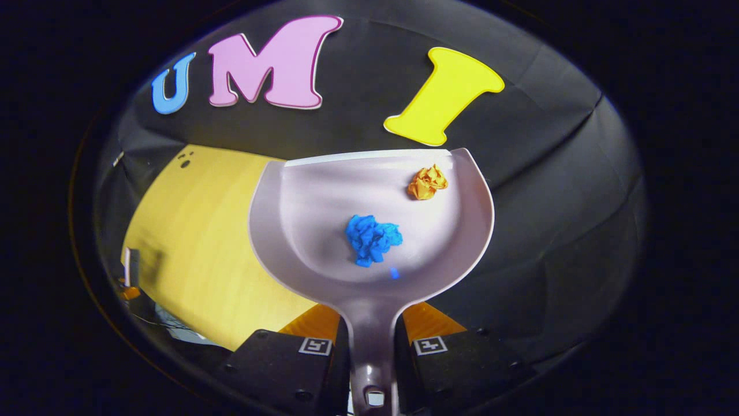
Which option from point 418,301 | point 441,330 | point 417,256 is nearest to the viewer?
point 441,330

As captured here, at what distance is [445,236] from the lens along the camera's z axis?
14.9 centimetres

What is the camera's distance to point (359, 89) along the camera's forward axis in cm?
18.9

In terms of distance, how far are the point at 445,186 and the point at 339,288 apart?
0.443 feet

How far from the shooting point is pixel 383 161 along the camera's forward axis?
16.2 cm

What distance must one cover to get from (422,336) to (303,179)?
172 mm

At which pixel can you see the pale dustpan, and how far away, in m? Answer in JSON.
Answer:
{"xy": [311, 202], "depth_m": 0.165}

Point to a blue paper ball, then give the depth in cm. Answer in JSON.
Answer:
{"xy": [372, 238], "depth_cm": 14.7}

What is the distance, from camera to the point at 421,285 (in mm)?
123

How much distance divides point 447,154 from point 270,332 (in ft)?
0.684

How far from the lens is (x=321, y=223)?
159 millimetres

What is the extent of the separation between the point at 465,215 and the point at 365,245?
0.300 feet

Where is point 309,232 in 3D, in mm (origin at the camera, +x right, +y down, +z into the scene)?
(-55, 20, 157)

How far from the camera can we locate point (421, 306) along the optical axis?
109mm

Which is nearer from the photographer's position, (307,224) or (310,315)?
(310,315)

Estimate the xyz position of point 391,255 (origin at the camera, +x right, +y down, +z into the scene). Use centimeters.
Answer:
(1.7, 4.0, 14.9)

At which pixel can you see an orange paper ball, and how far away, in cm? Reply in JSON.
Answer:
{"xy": [427, 182], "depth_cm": 15.8}

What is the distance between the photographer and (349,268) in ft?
0.480

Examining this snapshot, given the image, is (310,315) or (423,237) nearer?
(310,315)

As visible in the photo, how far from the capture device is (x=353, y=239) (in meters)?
0.150
